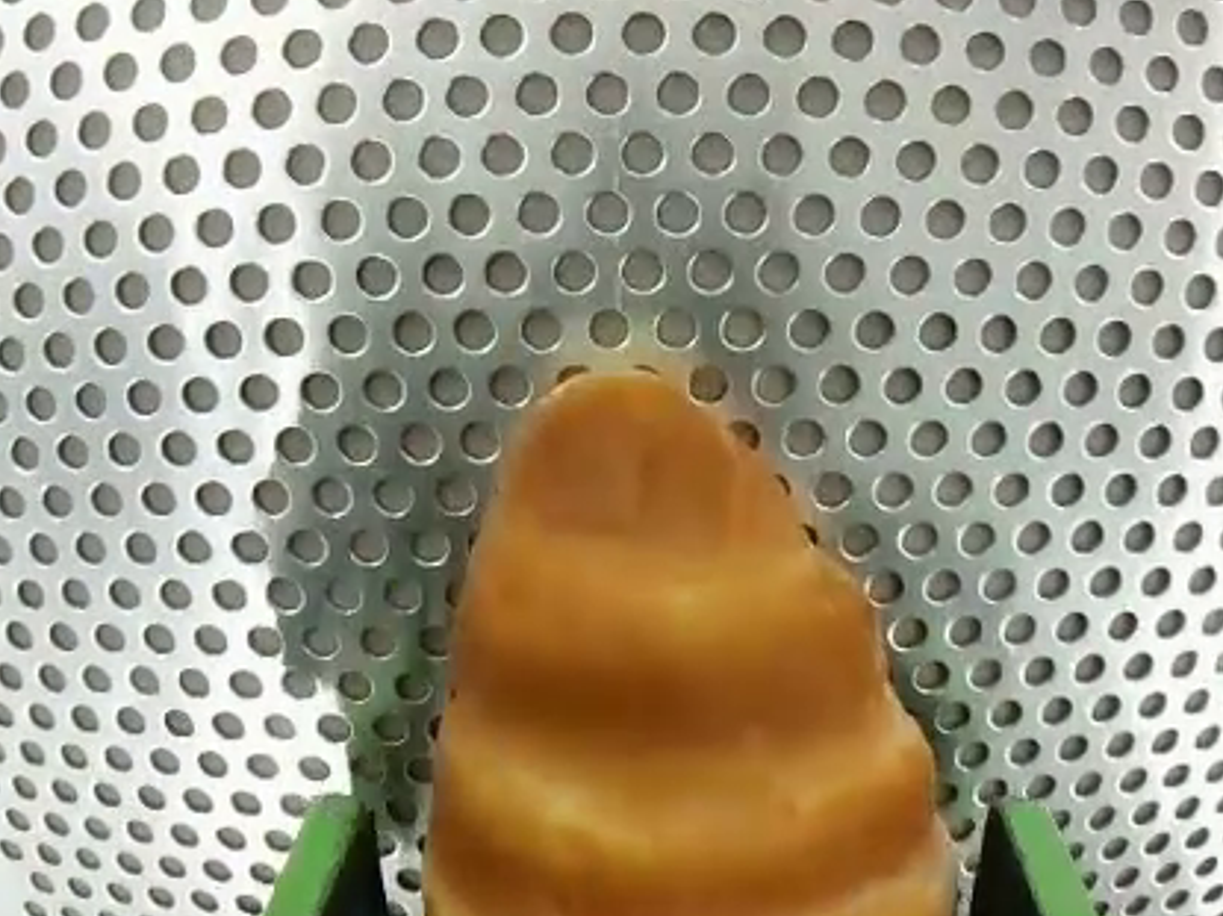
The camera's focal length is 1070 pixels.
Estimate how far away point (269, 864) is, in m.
0.154
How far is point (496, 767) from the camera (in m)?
0.110
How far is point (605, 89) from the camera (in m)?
0.117
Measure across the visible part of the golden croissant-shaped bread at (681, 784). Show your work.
True size ≈ 5.7 cm
Edges: (434, 784), (932, 784)
Apparent size = 932 − 434 = 498 px
